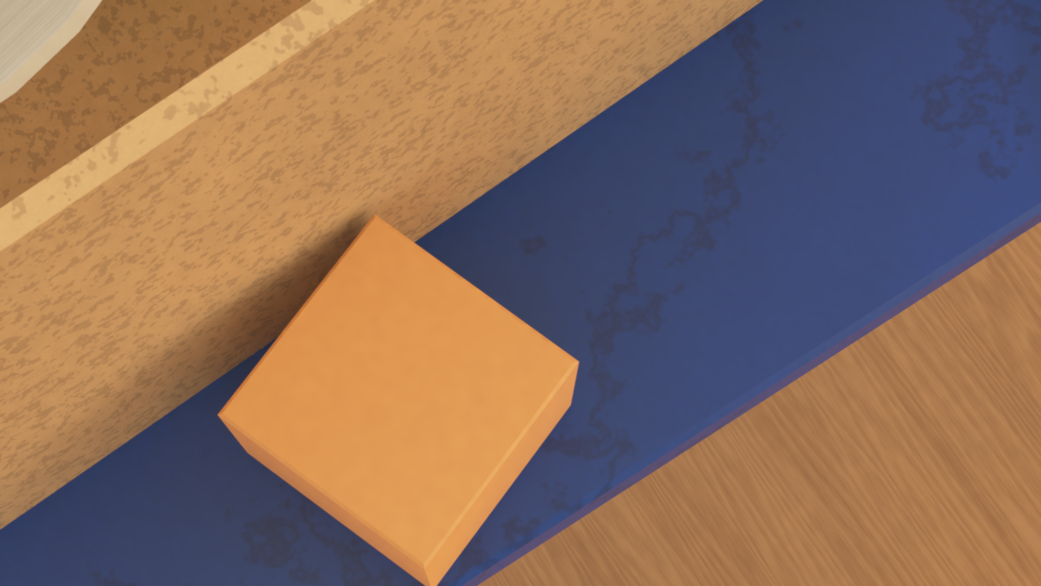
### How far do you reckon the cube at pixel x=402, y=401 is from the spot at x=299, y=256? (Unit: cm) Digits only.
4.2

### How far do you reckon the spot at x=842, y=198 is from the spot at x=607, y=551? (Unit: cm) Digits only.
63.6

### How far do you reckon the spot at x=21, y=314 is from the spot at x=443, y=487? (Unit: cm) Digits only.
11.1

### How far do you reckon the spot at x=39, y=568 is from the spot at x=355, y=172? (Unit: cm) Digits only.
14.1

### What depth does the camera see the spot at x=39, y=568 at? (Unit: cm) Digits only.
50.8

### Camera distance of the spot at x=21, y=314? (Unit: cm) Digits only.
38.5

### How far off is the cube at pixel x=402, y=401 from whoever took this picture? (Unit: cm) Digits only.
46.0

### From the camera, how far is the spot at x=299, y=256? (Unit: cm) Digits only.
47.2

